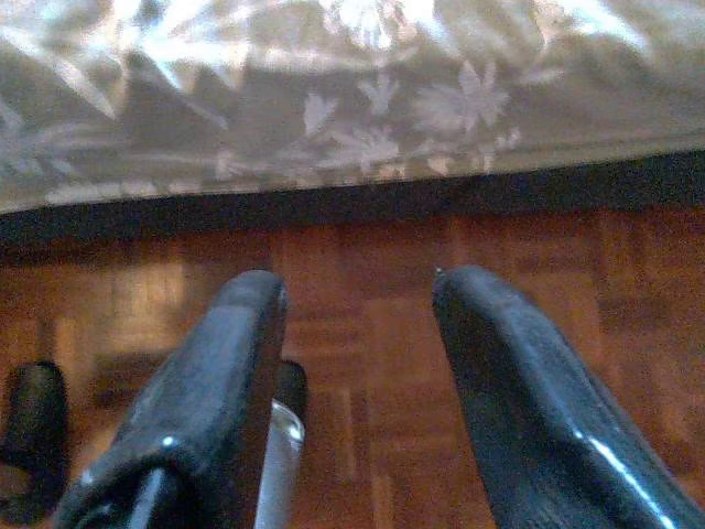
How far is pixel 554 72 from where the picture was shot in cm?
32.7

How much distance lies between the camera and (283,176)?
0.44 metres

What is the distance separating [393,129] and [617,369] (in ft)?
1.95

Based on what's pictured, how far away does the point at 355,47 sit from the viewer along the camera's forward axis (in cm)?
28.6

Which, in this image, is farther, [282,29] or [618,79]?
[618,79]

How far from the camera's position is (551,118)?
0.38m

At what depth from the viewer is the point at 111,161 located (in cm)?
37.2

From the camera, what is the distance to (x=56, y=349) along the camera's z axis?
63.5 cm

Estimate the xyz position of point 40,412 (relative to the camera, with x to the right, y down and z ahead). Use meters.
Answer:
(-0.425, 0.211, 0.607)

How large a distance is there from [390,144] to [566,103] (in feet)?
0.49

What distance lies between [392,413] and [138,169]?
0.49 metres

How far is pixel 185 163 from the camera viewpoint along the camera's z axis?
39.1cm

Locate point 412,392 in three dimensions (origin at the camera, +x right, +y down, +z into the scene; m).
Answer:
(0.097, 0.208, 0.686)

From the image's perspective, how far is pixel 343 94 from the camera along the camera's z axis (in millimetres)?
324

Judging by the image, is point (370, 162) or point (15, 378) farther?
point (15, 378)

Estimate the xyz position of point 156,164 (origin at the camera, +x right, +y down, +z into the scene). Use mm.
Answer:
(-168, -82, 385)

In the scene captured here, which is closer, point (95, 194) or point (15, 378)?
point (95, 194)

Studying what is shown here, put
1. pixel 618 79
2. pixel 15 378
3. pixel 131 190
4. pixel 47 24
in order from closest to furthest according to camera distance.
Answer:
1. pixel 47 24
2. pixel 618 79
3. pixel 131 190
4. pixel 15 378

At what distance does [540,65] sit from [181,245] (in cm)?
53.3

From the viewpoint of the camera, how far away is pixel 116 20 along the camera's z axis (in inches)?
9.97

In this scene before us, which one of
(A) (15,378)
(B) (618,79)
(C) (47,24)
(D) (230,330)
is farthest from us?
(A) (15,378)

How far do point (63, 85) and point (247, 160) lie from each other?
0.15 m

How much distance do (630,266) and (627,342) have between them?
0.12 meters
